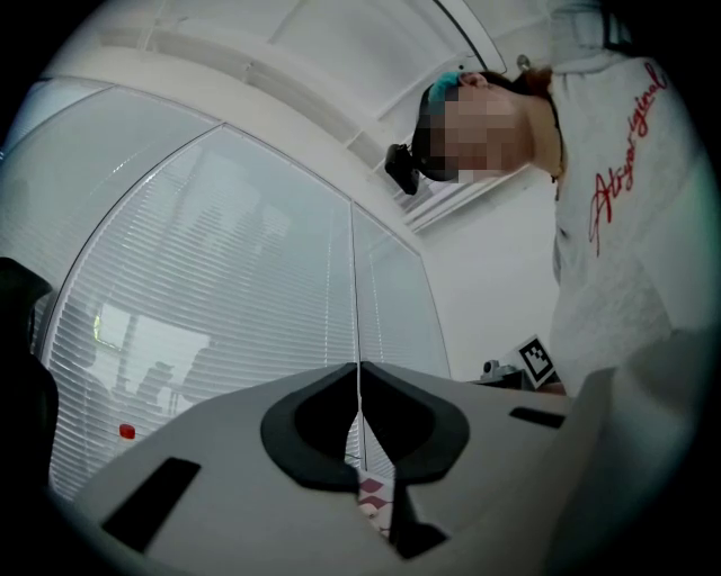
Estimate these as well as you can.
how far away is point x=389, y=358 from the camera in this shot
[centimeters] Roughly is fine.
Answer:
~89 cm
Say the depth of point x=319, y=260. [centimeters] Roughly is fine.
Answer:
~83 cm
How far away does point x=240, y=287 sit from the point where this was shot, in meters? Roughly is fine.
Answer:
~0.51 m
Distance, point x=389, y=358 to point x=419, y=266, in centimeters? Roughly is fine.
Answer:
~121 cm
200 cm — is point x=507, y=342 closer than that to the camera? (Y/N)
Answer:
Y
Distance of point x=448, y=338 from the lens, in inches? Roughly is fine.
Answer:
~59 in
